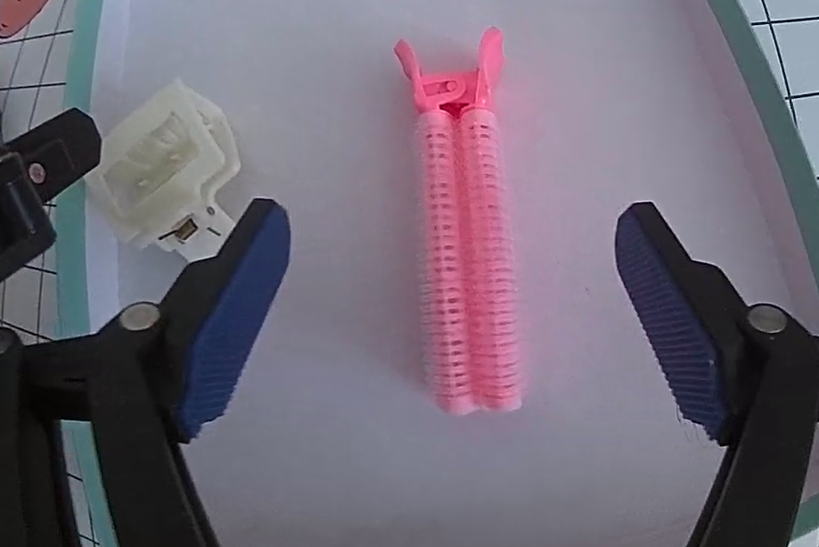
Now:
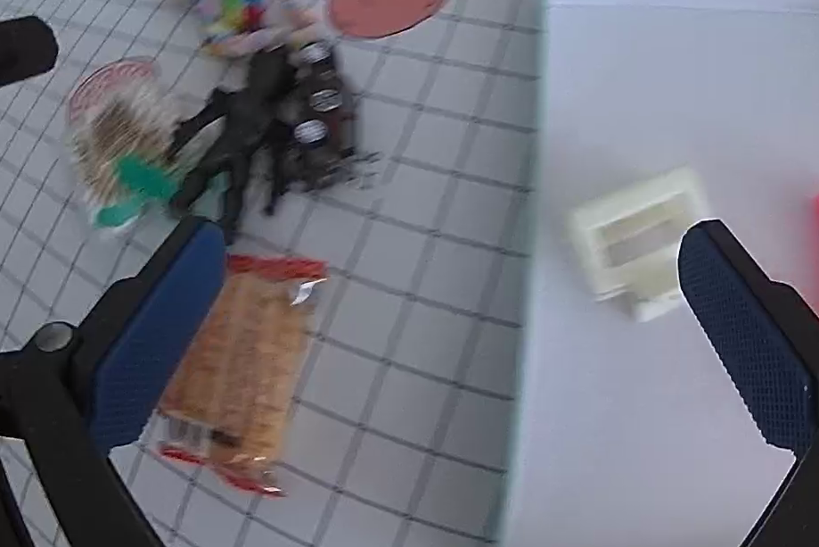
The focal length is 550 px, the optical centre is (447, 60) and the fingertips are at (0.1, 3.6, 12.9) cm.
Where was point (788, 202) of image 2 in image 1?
[381, 80]
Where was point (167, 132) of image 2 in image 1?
out of view
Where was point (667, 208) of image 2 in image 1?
[164, 136]
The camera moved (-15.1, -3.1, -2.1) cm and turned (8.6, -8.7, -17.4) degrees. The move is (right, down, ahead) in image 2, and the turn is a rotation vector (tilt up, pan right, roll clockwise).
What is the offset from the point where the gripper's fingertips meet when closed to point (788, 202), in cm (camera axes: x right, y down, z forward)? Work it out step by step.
Same point in image 1: (381, 80)
Lens distortion: too large to triangulate
Depth by eye ≈ 20.2 cm
Right of the camera ≈ 15.0 cm
Down from the camera ≈ 6.2 cm
Offset = (right, down, depth) - fingertips = (15.0, 6.2, 20.2) - (0.1, 3.6, 12.9) = (14.9, 2.6, 7.3) cm
If I closed now, would that point be between the fingertips? no
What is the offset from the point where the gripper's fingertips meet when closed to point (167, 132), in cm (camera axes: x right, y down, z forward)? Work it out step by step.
Same point in image 1: out of view, so can't triangulate
Depth by eye ≈ 23.9 cm
Right of the camera ≈ -13.5 cm
Down from the camera ≈ 3.5 cm
Offset = (right, down, depth) - fingertips = (-13.5, 3.5, 23.9) - (0.1, 3.6, 12.9) = (-13.6, -0.1, 11.0) cm
If I closed now, would that point be between the fingertips? no
